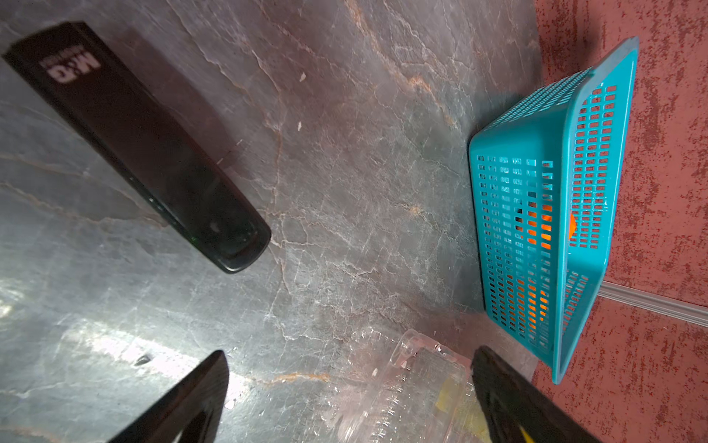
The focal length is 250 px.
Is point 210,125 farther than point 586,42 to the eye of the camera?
No

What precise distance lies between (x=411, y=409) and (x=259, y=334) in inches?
9.85

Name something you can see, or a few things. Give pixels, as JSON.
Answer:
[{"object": "clear tray", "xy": [406, 383]}]

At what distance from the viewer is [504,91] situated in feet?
1.095

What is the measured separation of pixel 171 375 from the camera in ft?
0.472

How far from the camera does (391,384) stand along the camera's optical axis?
27.9 centimetres

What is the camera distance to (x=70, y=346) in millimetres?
116

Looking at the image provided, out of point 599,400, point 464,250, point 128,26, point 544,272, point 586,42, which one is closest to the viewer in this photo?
point 128,26

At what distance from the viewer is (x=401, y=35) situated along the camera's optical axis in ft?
0.687

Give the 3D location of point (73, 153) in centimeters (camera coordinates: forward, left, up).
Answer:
(10.8, 12.1, 2.7)

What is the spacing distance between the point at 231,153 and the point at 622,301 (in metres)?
1.044

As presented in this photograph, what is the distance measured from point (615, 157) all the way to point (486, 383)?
457 millimetres

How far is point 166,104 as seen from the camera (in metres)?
0.124

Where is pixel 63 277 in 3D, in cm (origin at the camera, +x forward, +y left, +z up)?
(11.2, 13.0, -2.4)

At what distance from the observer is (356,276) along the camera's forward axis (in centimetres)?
22.2

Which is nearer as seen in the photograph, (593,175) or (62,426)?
(62,426)

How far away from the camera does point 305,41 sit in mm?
162

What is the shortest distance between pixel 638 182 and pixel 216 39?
704 mm
